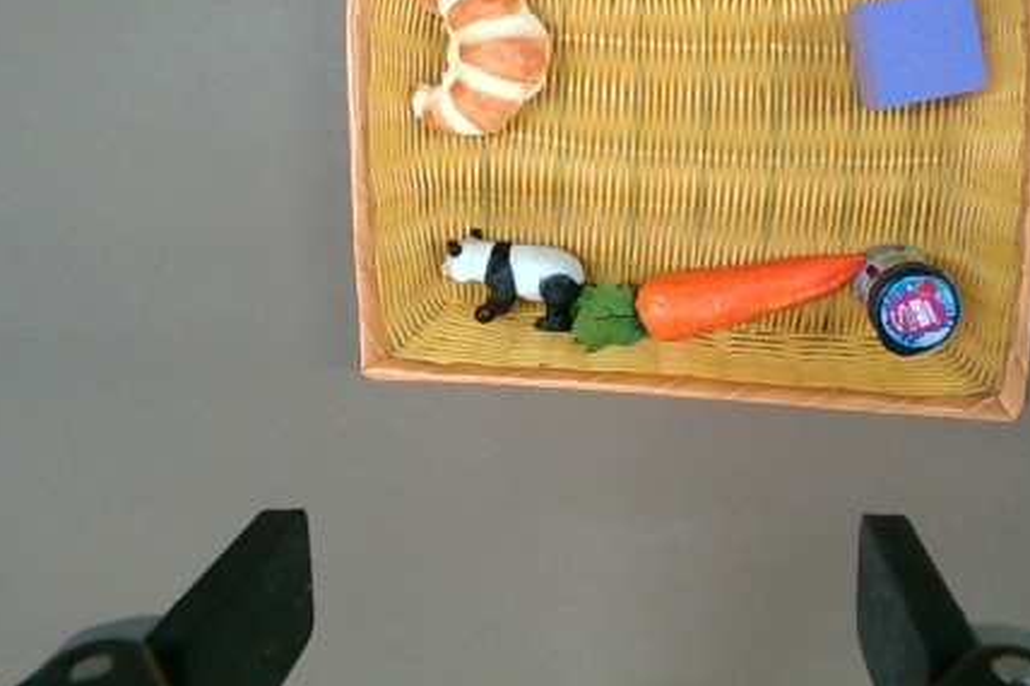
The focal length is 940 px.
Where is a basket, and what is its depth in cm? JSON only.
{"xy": [696, 133], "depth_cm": 59.5}
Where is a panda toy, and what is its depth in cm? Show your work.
Pixel: (535, 273)
Endpoints: (441, 266), (574, 298)
Span in pixels = √((574 − 441)² + (298 − 266)²) = 137 px
Actual span ≈ 8.8 cm
Distance = focal length × actual span ÷ span in pixels = 940 × 8.8 ÷ 137 = 60.4 cm
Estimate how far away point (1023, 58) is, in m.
0.52
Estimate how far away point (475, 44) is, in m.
0.55
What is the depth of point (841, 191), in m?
0.59
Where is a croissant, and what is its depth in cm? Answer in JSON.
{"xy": [499, 39], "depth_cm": 55.1}
